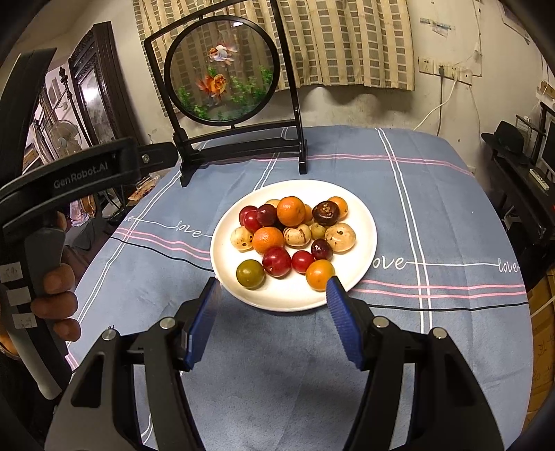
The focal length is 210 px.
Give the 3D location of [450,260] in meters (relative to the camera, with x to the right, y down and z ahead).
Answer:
(0.264, 0.050, 0.237)

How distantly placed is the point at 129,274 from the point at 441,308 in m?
0.538

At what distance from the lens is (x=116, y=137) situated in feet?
3.844

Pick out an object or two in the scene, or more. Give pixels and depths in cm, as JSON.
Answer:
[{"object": "blue checked tabletop", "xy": [434, 208], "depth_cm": 31.0}, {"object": "white plate", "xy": [366, 222], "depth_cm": 30.5}, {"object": "dark mangosteen", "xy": [326, 212], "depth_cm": 30.4}, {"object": "framed goldfish screen", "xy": [222, 69], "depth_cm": 38.9}]

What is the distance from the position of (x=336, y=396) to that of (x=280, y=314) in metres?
0.132

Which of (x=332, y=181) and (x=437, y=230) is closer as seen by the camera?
(x=437, y=230)

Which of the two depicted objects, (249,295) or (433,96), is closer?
(249,295)

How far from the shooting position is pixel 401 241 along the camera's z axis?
0.950 ft

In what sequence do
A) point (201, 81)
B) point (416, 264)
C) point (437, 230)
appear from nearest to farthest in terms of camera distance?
point (416, 264), point (437, 230), point (201, 81)

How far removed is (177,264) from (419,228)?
1.382 ft

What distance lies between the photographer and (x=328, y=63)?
72.5cm

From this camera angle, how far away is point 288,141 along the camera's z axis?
0.509 meters

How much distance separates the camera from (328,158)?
0.495 metres

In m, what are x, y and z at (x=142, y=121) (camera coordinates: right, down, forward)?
(-1.028, -0.814, 1.271)

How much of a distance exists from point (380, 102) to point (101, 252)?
1.281 m

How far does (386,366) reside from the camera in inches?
2.06

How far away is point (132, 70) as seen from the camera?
937 mm

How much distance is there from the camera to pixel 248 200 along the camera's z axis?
15.71 inches
